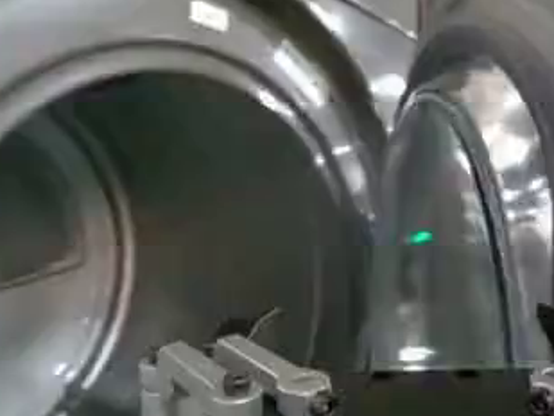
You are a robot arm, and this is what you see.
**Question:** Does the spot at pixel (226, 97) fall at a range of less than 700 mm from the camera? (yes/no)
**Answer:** Yes

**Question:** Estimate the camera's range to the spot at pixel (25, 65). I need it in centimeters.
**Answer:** 37.9 cm

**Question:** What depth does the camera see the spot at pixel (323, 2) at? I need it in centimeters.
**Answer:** 55.7 cm

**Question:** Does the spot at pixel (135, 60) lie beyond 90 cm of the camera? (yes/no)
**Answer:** No

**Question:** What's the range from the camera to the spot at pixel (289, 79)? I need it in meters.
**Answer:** 0.543 m

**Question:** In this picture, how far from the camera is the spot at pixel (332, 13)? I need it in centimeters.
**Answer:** 56.6 cm

